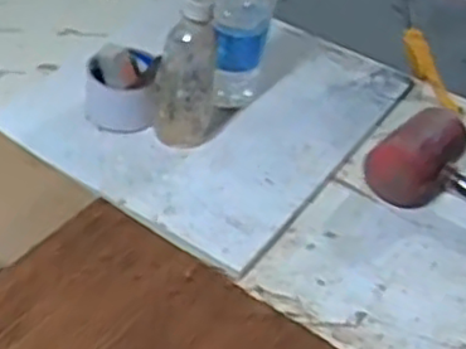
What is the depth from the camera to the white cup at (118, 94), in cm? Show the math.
Edge pixels: (120, 45), (120, 134)
Actual size across the line of sight ≈ 9.6 cm
Apparent size = 134 − 45 = 89 px
Focal length ≈ 790 px
Depth = focal length × actual size ÷ apparent size = 790 × 9.6 ÷ 89 = 85.2 cm
